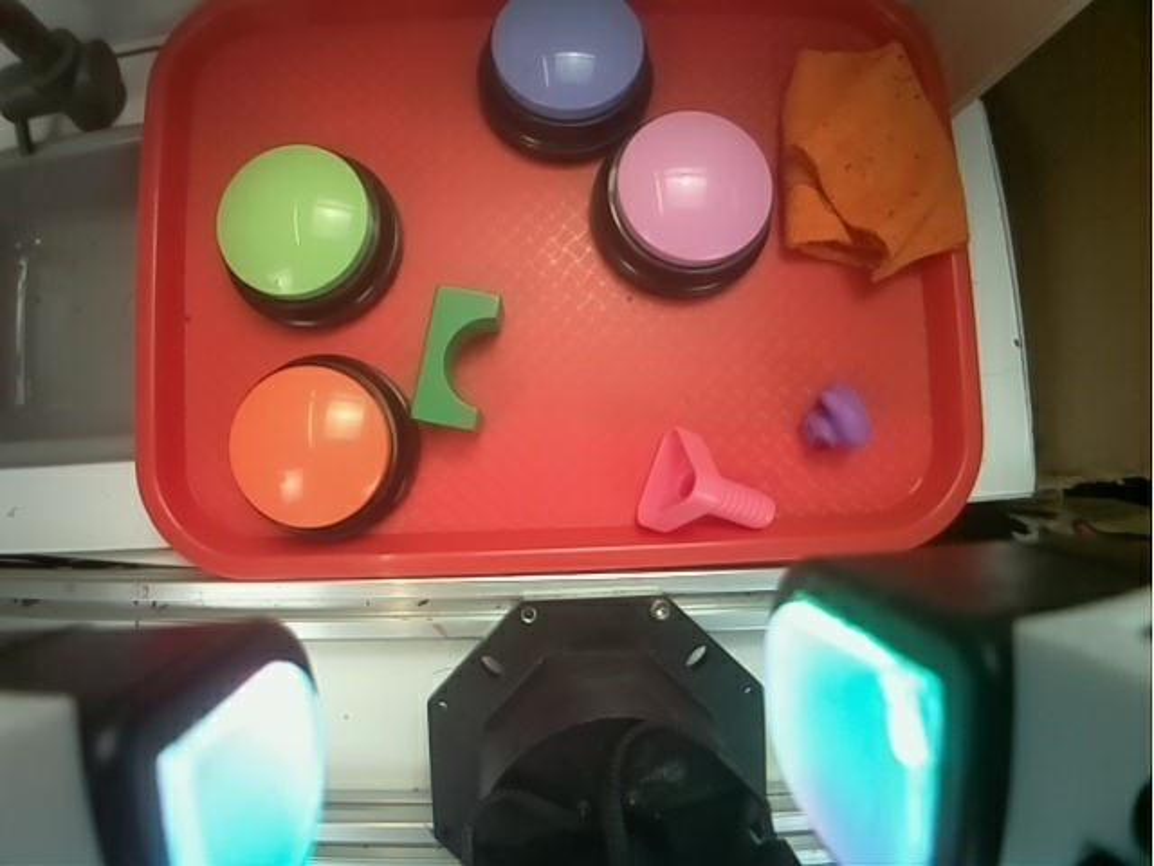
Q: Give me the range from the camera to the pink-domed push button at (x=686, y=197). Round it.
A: 26 centimetres
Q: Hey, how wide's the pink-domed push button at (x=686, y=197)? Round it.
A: 8 centimetres
